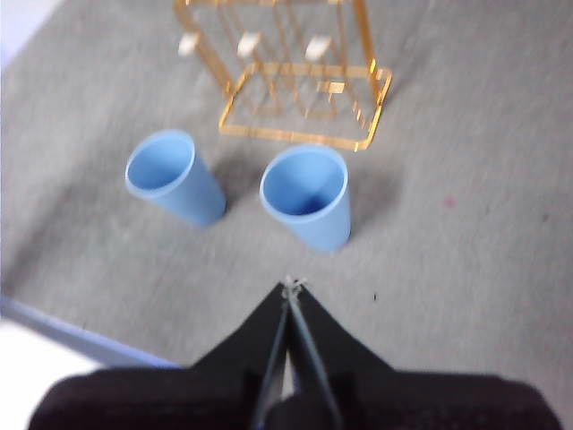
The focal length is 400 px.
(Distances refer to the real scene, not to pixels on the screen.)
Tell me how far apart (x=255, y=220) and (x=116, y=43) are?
511 mm

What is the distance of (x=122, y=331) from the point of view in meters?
0.472

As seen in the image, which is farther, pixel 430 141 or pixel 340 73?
pixel 340 73

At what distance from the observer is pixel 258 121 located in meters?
0.571

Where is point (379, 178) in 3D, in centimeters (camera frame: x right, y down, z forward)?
(10.0, -4.1, 47.4)

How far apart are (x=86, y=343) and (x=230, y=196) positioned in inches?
9.58

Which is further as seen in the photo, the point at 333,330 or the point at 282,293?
the point at 282,293

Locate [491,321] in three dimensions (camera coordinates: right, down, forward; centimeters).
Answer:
(18.1, 9.9, 37.3)

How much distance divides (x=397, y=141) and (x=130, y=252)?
1.201 feet

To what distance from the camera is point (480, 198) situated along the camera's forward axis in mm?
428

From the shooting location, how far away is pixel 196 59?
675 millimetres

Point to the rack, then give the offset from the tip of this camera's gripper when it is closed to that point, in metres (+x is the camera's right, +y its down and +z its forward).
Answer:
[295, 81], offset (0.002, -0.221, 0.463)

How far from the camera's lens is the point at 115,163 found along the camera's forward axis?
60.9 centimetres

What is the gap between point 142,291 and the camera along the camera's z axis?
1.608 ft

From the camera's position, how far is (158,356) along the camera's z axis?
44.7 cm

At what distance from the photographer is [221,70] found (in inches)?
21.93

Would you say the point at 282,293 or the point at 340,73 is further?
the point at 340,73

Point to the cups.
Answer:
(169, 179)

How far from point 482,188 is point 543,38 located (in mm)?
228
